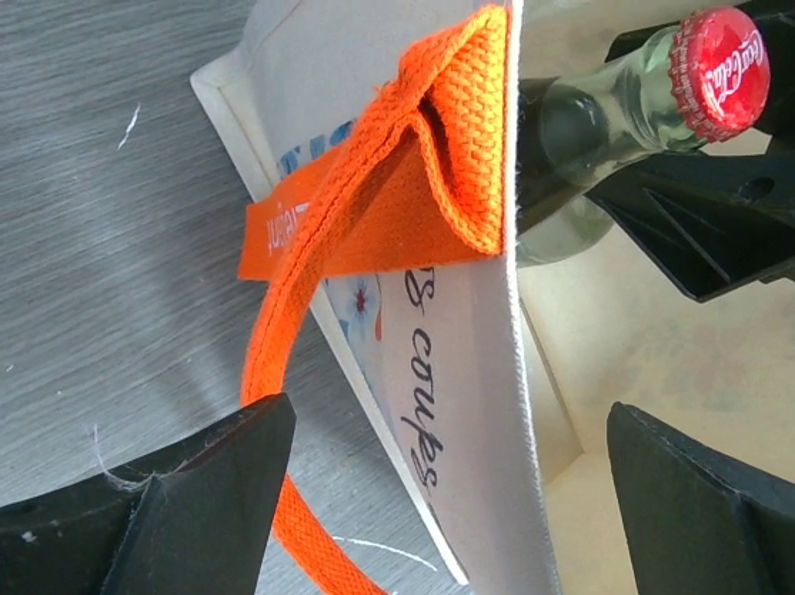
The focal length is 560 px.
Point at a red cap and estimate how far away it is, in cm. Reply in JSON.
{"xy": [718, 70], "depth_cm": 11.9}
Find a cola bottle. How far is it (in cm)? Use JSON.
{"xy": [682, 93], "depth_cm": 12.3}
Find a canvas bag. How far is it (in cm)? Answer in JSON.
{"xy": [480, 398], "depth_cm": 11.9}
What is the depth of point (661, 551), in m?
0.111
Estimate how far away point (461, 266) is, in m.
0.110
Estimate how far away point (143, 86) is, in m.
0.271
